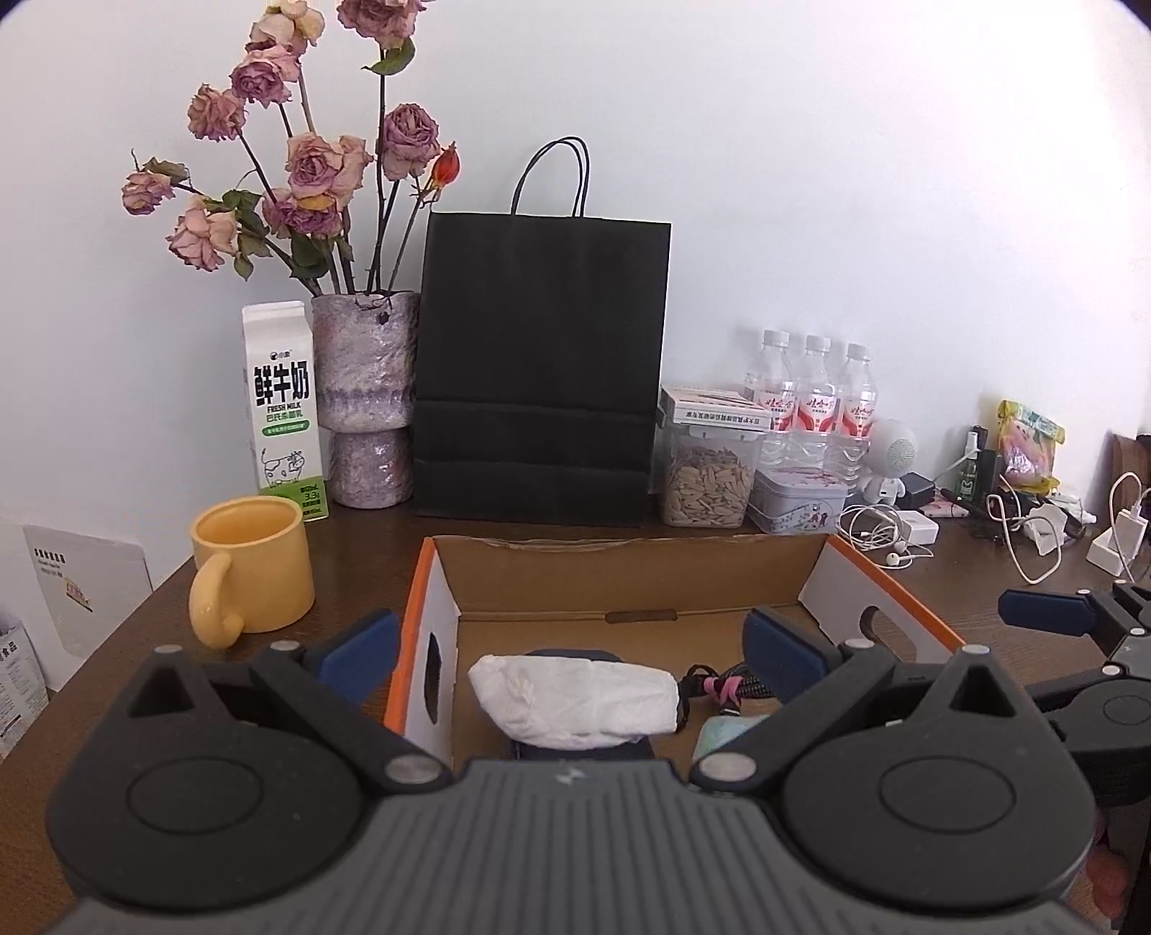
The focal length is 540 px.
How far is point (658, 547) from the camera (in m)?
0.40
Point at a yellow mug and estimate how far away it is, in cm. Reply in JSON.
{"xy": [252, 575], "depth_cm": 32.8}
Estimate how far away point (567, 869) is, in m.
0.04
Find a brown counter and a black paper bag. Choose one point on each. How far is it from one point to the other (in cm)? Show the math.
Brown counter: at (129, 647), depth: about 29.1 cm
Black paper bag: at (540, 367), depth: about 53.7 cm
Difference across the image: about 38.9 cm
Depth difference = 53.7 - 29.1 = 24.6 cm
Total distance = sqrt(difference across the image^2 + depth difference^2) = sqrt(38.9^2 + 24.6^2) = 46.0 cm
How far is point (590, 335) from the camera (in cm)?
52.7
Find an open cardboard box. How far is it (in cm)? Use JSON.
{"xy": [634, 575], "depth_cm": 40.1}
